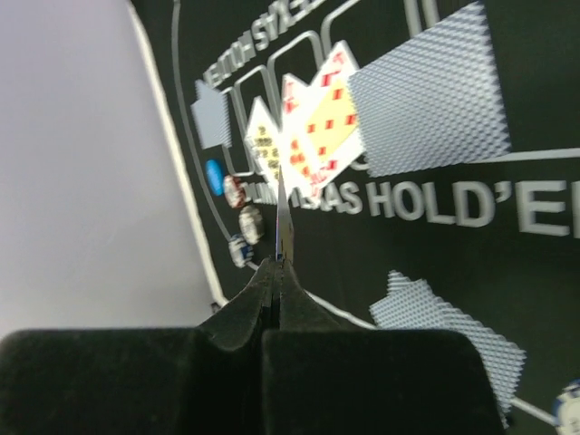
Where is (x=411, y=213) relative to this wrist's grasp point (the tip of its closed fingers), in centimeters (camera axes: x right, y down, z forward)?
(7.4, -2.3, 5.3)

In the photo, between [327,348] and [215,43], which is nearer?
[327,348]

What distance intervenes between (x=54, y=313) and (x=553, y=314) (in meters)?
0.814

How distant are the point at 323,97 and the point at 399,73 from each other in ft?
0.226

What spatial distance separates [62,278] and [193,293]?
267mm

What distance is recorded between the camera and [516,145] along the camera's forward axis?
5.58 inches

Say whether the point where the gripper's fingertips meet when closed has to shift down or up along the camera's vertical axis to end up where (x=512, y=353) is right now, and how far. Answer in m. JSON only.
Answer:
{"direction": "down", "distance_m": 0.046}

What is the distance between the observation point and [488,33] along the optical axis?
0.138 m

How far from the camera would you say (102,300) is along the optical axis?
0.739m

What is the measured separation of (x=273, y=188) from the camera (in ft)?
1.159

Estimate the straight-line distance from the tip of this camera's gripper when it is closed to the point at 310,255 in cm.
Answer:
17.9

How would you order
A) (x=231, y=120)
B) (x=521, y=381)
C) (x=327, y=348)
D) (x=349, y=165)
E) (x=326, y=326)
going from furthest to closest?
(x=231, y=120)
(x=349, y=165)
(x=521, y=381)
(x=326, y=326)
(x=327, y=348)

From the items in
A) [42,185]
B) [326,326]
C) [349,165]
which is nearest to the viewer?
[326,326]

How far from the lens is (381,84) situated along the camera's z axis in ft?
0.633

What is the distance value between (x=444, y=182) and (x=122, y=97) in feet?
2.353

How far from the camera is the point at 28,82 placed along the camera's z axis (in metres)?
0.639

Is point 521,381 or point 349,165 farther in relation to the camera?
point 349,165

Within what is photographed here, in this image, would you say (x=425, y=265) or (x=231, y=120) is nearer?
(x=425, y=265)

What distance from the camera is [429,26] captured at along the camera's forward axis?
15.9 cm

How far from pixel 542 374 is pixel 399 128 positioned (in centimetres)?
13.7

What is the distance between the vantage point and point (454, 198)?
0.175m

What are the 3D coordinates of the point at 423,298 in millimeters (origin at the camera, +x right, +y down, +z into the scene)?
(79, 48, 215)

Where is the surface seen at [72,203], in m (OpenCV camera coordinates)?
(-0.432, -0.031, 0.692)

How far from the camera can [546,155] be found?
133mm

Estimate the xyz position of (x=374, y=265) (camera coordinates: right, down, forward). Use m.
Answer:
(0.057, 0.032, 0.248)

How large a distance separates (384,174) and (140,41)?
0.647 metres

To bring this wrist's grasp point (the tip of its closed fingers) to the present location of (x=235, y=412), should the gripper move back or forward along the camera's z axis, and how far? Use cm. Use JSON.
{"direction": "back", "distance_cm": 9.1}
